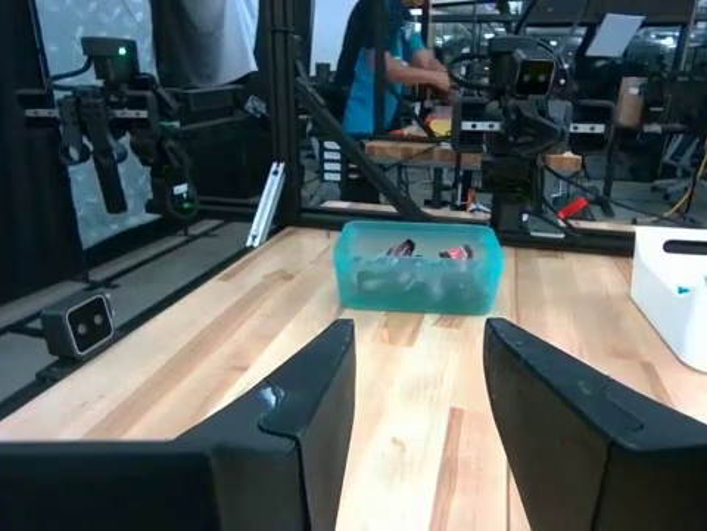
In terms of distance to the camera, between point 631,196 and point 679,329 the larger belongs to point 631,196.
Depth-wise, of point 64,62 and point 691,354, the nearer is point 691,354.
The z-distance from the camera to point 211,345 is 0.46 metres.
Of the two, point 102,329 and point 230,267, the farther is point 230,267.
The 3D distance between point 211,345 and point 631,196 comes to 4.16 metres.
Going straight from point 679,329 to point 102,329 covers 0.53 metres.
